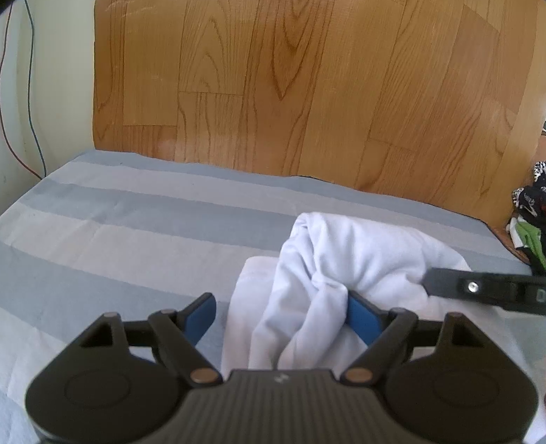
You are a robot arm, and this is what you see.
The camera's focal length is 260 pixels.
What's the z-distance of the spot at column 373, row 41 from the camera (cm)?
25.1

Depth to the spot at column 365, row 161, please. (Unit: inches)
13.8

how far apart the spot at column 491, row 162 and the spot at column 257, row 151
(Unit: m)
0.397

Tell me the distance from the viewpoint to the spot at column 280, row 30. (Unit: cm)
24.9

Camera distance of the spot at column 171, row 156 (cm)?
34.3

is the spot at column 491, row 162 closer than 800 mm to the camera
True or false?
True

